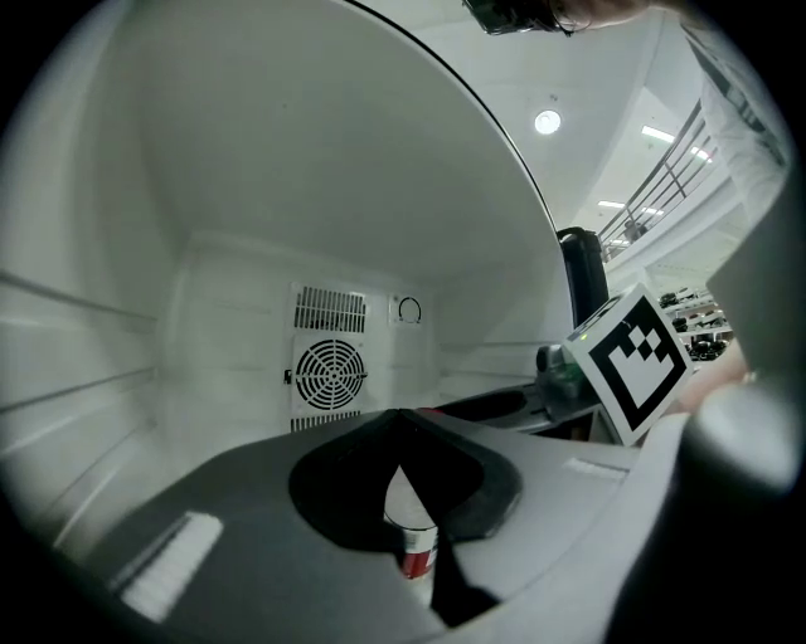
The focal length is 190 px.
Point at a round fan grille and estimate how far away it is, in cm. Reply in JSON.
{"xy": [331, 374], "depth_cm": 20.3}
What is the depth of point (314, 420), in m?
0.193
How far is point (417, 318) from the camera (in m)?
0.308
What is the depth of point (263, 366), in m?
0.170
